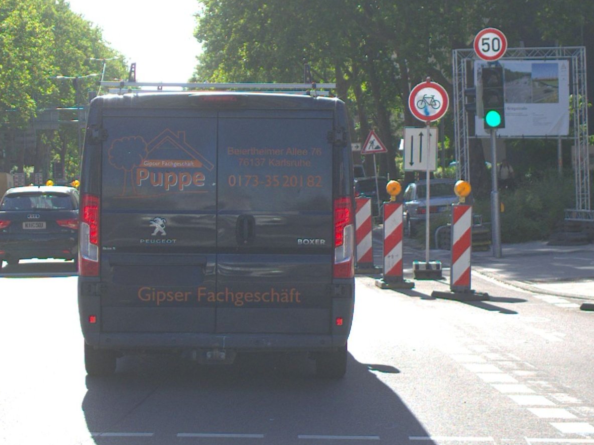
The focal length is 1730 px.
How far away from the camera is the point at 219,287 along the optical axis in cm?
1210

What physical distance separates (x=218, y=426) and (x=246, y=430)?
0.21m

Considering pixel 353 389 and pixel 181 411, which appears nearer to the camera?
pixel 181 411

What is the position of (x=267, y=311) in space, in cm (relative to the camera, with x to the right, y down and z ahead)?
(-21, 63, 1223)

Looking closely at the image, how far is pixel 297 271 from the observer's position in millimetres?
12156

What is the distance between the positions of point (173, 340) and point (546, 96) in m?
23.7

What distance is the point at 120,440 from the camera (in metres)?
10.3

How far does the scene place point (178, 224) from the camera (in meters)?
12.0

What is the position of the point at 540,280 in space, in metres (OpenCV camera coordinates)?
(3.56, 0.84, 25.45)

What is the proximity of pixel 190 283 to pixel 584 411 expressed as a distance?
9.39 ft

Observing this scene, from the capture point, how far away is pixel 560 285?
24235 mm

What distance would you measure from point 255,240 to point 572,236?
23.3 meters

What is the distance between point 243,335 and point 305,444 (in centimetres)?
199

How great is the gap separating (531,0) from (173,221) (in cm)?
3755

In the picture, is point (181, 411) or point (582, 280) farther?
point (582, 280)

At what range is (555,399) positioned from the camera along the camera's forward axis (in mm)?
12556

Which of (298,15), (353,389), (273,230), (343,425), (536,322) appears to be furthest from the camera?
(298,15)

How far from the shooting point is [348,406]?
38.9 ft

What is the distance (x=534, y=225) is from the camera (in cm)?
3632

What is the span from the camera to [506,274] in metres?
26.8

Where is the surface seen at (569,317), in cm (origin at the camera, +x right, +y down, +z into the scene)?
(302, 105, 1935)

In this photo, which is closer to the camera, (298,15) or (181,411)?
(181,411)

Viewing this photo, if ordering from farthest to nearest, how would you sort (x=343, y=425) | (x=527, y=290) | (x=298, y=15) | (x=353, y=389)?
(x=298, y=15) > (x=527, y=290) > (x=353, y=389) > (x=343, y=425)
